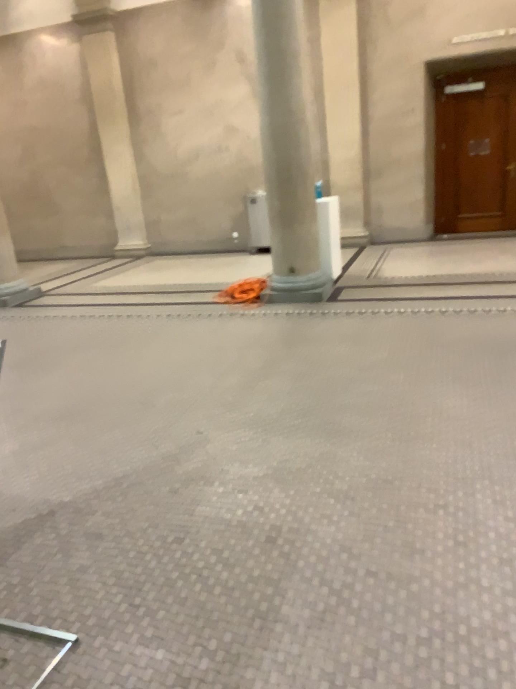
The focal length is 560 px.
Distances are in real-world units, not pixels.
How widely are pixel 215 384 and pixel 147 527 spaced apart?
65.0 inches

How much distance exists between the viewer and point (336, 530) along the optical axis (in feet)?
7.76

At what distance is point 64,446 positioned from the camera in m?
3.34

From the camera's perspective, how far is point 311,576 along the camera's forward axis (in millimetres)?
2123

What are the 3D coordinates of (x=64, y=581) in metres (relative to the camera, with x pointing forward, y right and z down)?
(2.21, -0.76, 0.96)

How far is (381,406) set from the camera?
345cm

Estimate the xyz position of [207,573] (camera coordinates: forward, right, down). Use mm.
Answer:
(2188, -194, 920)

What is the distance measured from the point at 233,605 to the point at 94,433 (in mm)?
1770

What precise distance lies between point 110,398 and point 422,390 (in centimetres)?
214

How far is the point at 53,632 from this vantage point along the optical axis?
77.1 inches

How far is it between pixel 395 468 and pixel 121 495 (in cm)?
136

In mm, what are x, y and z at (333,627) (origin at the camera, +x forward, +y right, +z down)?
(1880, 256, 970)

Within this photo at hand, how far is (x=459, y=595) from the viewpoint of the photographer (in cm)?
197

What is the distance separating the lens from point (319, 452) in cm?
300

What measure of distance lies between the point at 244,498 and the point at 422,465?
35.0 inches

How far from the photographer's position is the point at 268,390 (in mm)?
3879

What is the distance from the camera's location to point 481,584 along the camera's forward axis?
2.00m

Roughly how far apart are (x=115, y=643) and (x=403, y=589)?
3.34 feet
